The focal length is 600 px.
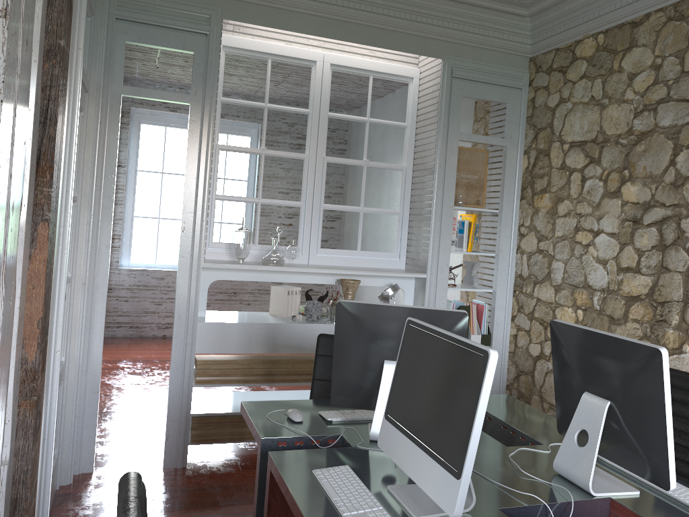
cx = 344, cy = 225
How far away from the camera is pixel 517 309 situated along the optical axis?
4.18 m

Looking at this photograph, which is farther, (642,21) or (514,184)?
(514,184)

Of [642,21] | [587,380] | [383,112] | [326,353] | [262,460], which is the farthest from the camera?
[383,112]

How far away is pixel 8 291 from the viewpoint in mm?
1490

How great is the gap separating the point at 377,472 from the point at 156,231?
5.86 meters

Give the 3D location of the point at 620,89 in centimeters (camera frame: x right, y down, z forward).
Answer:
(158, -78, 342)

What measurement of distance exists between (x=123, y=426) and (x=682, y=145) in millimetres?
3845

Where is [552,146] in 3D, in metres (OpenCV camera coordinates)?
(1.37, -0.52, 3.94)

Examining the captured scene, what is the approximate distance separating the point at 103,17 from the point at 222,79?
87 centimetres

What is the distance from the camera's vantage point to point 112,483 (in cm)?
324

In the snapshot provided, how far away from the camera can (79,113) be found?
303cm

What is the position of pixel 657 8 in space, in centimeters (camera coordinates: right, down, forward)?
(168, -116, 320)

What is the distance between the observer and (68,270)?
304 cm

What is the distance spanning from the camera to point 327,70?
161 inches

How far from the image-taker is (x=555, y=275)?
383 cm

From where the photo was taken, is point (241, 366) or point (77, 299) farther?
point (241, 366)

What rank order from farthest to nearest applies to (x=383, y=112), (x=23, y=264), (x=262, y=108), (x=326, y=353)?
(x=383, y=112)
(x=262, y=108)
(x=326, y=353)
(x=23, y=264)

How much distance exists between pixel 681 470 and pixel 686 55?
2.00 m

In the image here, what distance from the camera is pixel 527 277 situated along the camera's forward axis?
411cm

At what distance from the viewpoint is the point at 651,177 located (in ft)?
10.4

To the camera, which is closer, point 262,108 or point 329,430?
point 329,430

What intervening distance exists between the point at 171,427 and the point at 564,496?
241 cm

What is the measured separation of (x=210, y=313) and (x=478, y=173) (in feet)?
6.92
